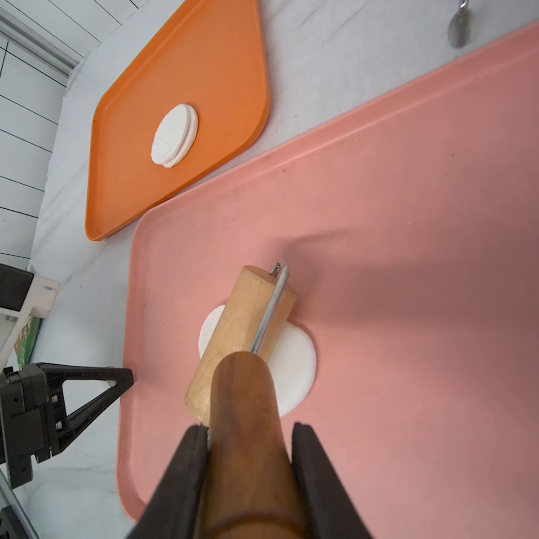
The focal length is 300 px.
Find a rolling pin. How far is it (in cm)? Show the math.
Position in the image: (235, 332)
Edges: (214, 330), (269, 356)
Apparent size = sqrt((269 - 214)^2 + (356 - 330)^2) = 61 px
True size: about 3.6 cm
Depth = focal length * true size / apparent size = 300 * 3.6 / 61 = 17.7 cm
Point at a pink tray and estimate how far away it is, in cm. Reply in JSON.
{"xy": [477, 218], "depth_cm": 15.1}
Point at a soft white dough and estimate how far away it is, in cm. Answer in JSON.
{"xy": [172, 130], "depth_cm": 31.3}
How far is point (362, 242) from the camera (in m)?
0.184
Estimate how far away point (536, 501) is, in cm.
12.4
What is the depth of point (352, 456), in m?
0.167
